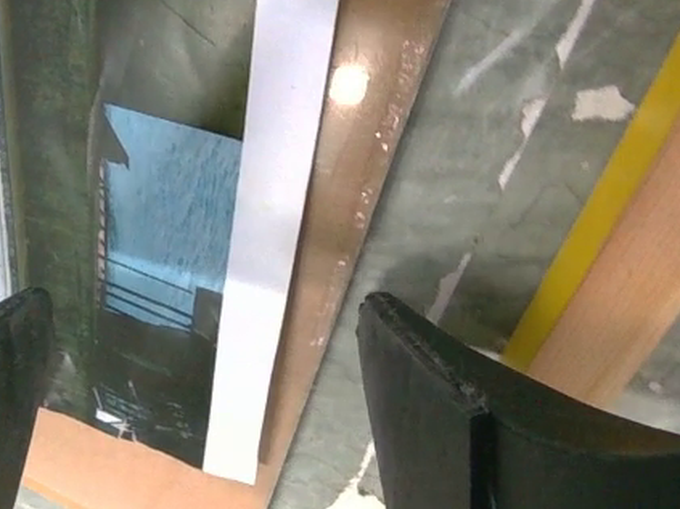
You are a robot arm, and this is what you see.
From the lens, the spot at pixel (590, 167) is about 13 centimeters away.
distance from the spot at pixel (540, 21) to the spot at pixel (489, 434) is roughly 7 centimeters
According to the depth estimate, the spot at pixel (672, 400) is 15 centimeters from the camera.
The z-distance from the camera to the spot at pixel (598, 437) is 7 centimeters.
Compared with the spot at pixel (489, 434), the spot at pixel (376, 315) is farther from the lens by 5 centimeters.
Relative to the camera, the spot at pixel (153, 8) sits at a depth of 13 centimeters.
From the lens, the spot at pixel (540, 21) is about 11 centimeters away.
